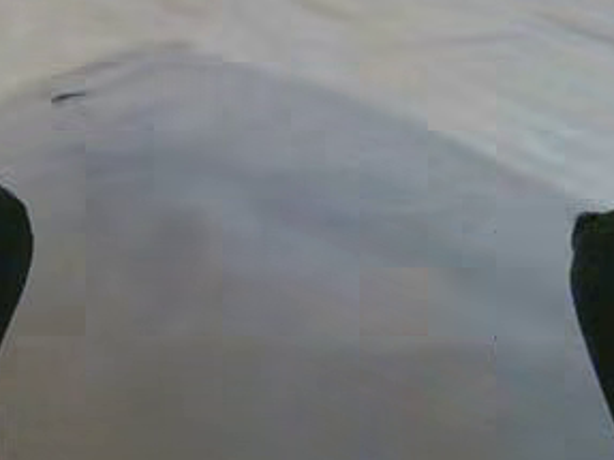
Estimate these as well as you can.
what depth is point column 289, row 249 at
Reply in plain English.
The z-distance from the camera to point column 289, row 249 is 216 millimeters.
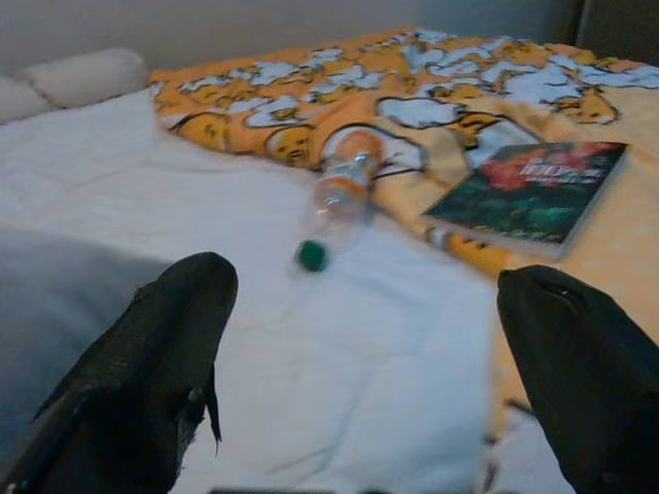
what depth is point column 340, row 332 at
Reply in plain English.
The z-distance from the camera to point column 340, row 332 is 372 millimeters.
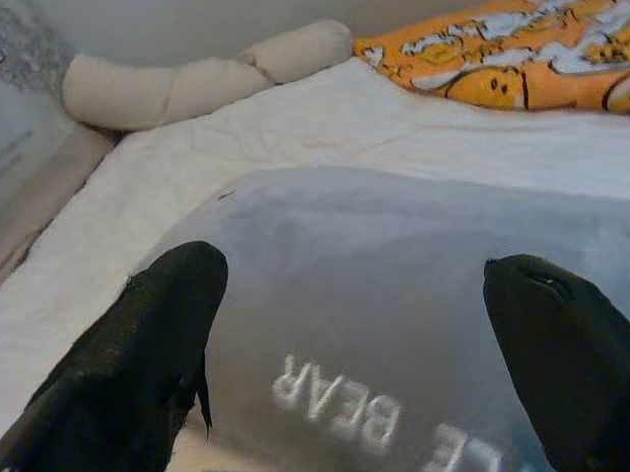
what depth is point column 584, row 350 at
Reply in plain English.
The z-distance from the camera to point column 584, row 350 is 65 millimeters.
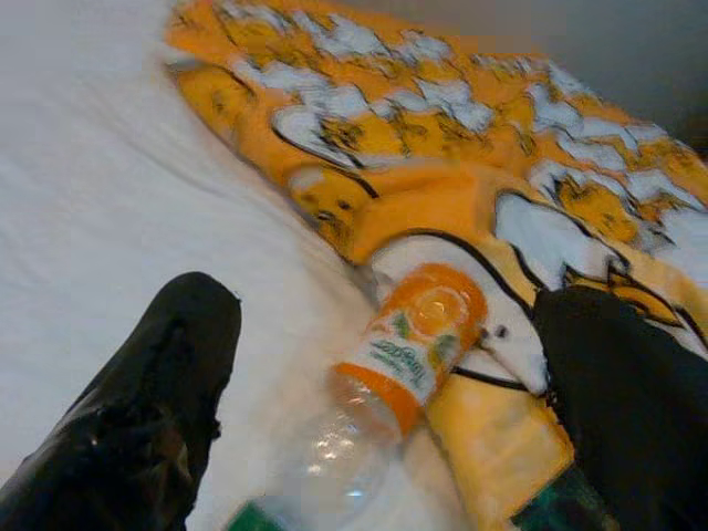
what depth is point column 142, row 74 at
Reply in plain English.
The z-distance from the camera to point column 142, row 74 is 548 millimeters.
